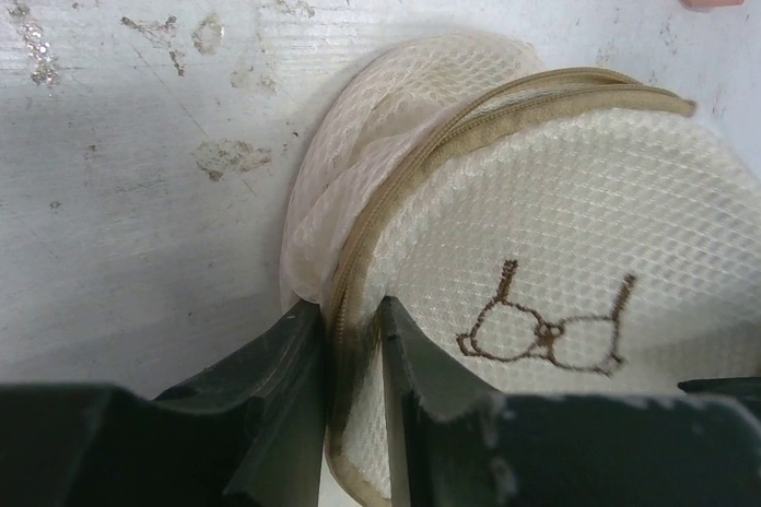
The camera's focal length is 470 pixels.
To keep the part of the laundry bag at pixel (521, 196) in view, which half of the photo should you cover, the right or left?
left
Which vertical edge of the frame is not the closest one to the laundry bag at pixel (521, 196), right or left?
left
